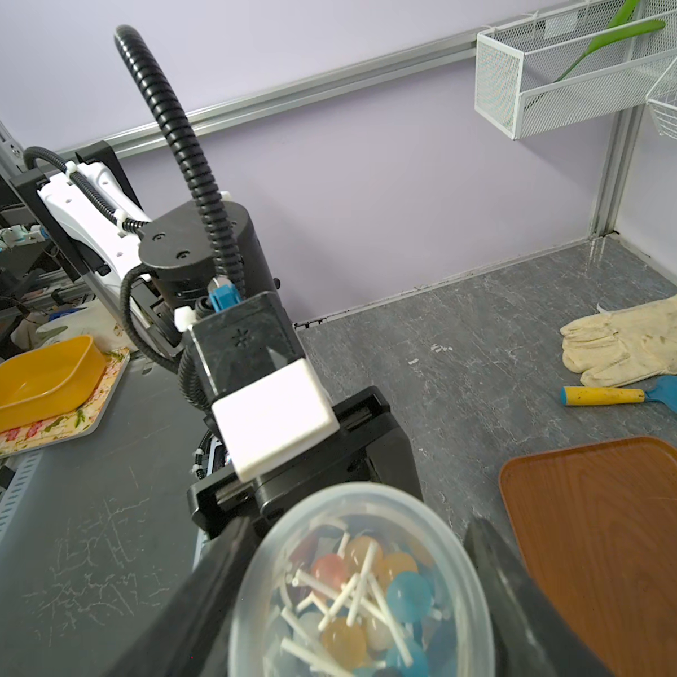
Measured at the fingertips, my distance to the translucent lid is 2 centimetres.
